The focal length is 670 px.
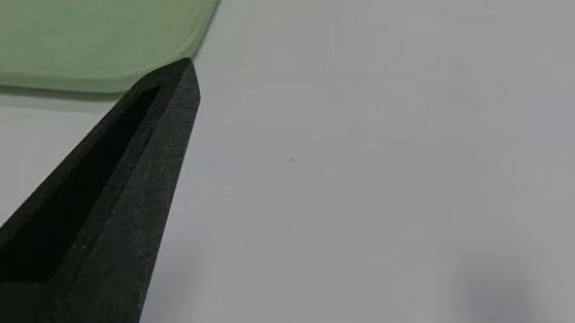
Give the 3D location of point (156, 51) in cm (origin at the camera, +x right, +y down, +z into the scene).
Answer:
(-5.4, -4.7, 29.0)

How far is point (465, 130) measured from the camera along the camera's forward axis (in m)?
0.252

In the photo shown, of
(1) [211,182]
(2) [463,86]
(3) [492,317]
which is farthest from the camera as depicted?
(2) [463,86]

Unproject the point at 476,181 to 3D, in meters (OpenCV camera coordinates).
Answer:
(0.068, 0.007, 0.235)

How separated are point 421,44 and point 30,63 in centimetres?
16.3

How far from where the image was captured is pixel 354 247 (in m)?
0.219

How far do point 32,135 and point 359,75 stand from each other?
4.94 inches

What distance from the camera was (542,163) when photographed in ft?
0.783

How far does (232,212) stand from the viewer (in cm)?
23.2

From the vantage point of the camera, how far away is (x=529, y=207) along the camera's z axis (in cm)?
22.5

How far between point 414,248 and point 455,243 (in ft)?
0.046

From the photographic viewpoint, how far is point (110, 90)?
273 millimetres

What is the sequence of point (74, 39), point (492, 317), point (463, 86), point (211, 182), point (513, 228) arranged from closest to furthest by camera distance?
1. point (492, 317)
2. point (513, 228)
3. point (211, 182)
4. point (463, 86)
5. point (74, 39)

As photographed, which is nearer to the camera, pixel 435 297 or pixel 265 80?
pixel 435 297

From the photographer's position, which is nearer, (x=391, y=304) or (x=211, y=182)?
(x=391, y=304)

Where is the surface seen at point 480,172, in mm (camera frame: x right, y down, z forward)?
(71, 4, 237)

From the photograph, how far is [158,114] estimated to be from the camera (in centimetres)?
10.4

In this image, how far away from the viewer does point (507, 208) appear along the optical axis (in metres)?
0.226

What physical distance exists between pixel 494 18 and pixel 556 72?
0.145 feet

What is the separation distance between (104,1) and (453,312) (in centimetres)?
21.2

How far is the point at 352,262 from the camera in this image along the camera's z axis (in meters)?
0.216

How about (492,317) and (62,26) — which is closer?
(492,317)
